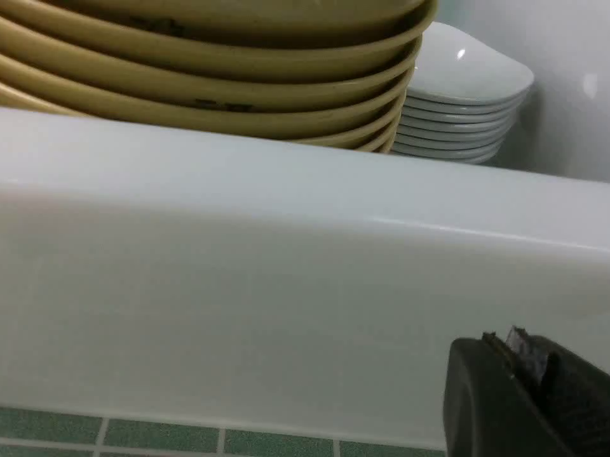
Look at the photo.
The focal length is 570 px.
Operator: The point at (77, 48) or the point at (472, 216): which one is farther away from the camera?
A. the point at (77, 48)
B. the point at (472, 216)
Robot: A
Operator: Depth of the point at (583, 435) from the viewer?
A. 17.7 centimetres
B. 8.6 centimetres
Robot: B
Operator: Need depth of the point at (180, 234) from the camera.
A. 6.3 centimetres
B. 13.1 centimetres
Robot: B
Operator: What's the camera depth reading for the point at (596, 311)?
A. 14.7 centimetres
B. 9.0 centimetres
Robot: A
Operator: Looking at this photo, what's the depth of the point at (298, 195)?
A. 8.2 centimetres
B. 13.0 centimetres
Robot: B
